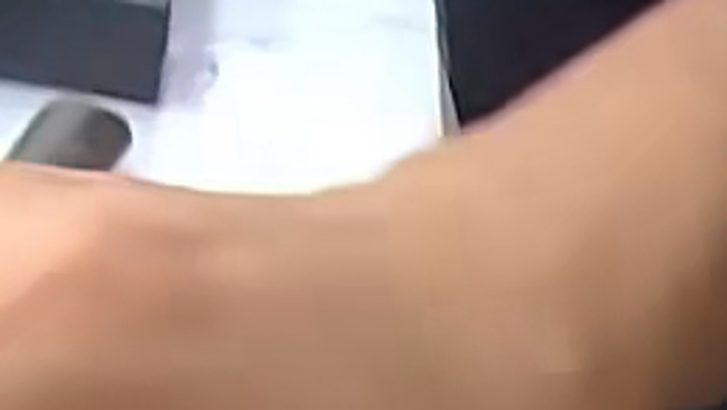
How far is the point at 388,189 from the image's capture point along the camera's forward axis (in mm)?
213

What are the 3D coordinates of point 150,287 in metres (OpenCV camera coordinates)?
(-0.021, 0.008, 0.157)

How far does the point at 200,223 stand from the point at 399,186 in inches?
2.02

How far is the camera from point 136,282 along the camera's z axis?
15.7 cm

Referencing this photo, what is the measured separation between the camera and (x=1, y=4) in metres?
0.395

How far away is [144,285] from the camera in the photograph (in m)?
0.157

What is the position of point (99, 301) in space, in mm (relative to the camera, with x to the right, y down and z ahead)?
(-26, 10, 154)

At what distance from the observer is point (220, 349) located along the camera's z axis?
15.9cm

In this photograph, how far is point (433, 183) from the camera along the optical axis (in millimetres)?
218

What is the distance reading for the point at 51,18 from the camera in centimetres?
39.7

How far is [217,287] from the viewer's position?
0.163 meters

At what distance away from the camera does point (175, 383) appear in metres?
0.155

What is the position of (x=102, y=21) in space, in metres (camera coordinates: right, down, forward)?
(-0.067, -0.047, 0.397)
